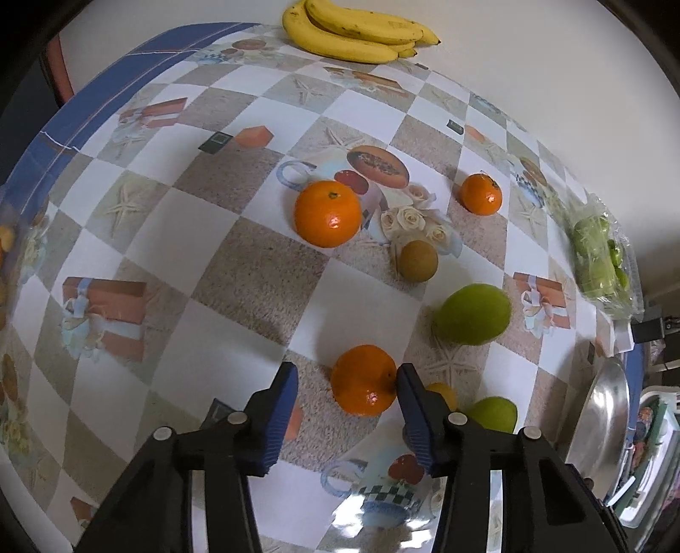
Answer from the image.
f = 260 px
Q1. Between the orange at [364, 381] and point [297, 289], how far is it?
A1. 67 millimeters

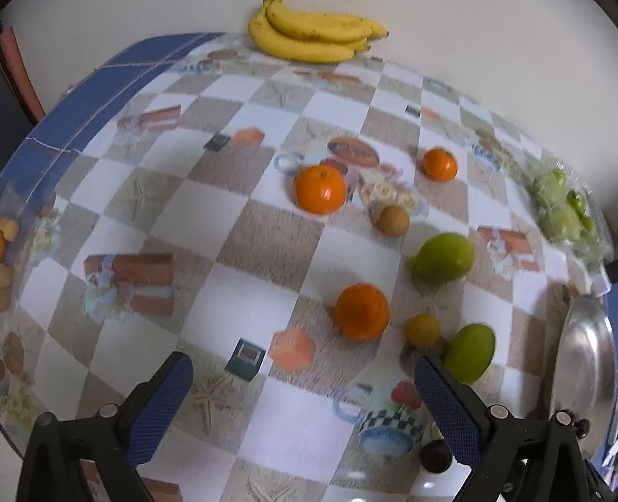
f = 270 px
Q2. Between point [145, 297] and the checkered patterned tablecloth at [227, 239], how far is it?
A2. 77 millimeters

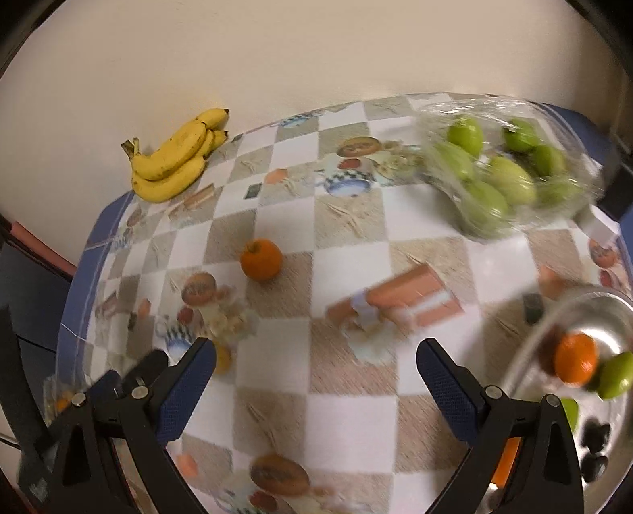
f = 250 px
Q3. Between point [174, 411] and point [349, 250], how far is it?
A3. 175 millimeters

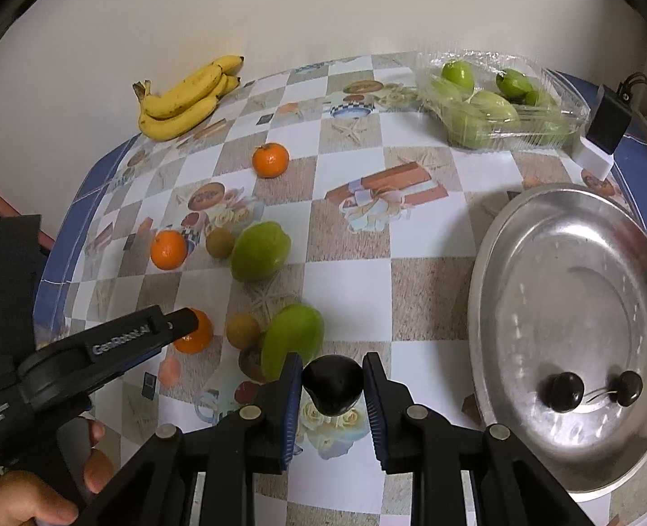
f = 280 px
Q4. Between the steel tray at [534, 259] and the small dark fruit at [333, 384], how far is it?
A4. 176 millimeters

